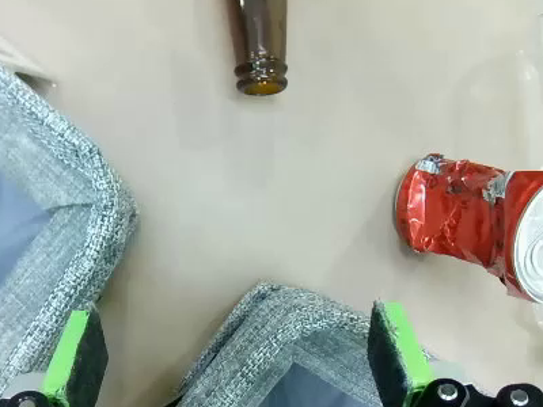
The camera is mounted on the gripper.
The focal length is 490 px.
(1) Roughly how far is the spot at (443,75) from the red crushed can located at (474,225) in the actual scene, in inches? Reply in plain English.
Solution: As the crow flies, the spot at (443,75) to the red crushed can located at (474,225) is 5.0 in.
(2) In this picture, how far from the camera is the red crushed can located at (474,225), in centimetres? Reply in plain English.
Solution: The distance between the lens and the red crushed can located at (474,225) is 21.4 cm.
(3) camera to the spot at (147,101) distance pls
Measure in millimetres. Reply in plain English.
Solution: Along the camera's viewing axis, the spot at (147,101) is 255 mm out.
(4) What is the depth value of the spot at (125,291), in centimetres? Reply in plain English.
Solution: From where the picture was taken, the spot at (125,291) is about 24.3 cm away.
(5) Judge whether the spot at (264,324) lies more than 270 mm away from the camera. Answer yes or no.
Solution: no
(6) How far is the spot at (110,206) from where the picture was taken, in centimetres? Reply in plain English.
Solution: The estimated depth of the spot at (110,206) from the camera is 15.6 cm.
